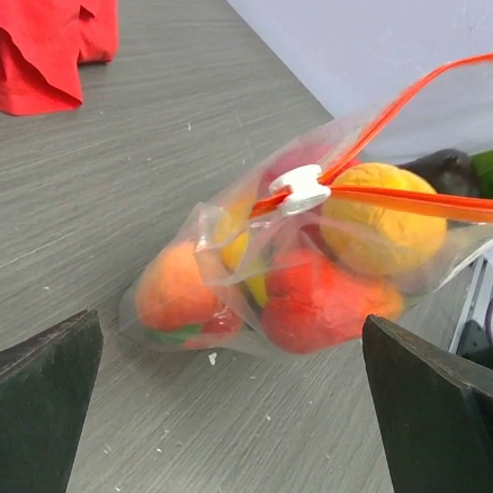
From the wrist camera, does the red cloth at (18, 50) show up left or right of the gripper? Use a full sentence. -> Measured against the claw, the red cloth lies left.
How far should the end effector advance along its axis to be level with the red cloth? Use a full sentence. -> The fingertips would come level with the red cloth after a forward move of 268mm.
